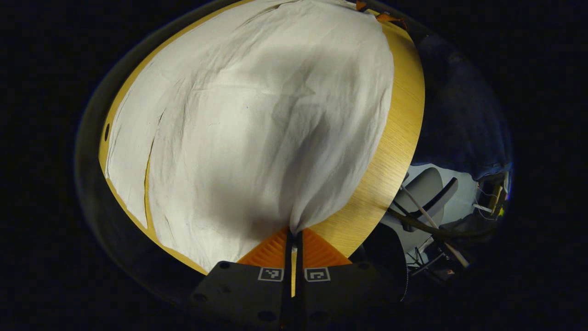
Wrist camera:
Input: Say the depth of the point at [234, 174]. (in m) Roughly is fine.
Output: 0.13 metres.
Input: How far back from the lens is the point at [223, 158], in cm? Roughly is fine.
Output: 12 centimetres.
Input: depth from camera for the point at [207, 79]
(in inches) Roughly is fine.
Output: 4 inches.
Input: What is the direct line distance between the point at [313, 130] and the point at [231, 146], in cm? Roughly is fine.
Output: 7 centimetres.
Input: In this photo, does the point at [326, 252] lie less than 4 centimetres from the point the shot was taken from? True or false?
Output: False.
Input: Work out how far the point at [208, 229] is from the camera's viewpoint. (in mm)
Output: 140 millimetres.
